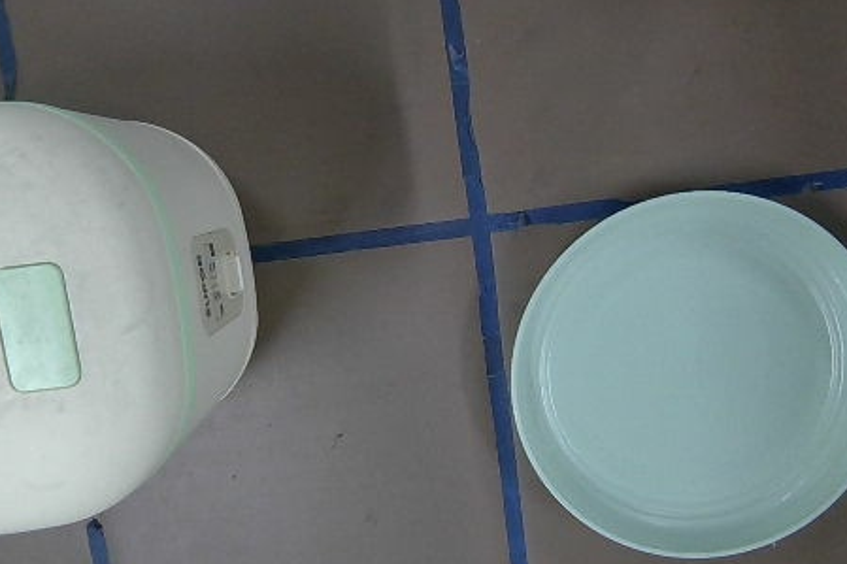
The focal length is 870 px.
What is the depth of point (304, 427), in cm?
50.4
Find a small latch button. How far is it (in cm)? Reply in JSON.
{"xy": [221, 278], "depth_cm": 38.8}
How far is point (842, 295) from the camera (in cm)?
46.5
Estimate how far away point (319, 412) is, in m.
0.502
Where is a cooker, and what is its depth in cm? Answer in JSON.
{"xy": [23, 325], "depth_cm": 30.8}
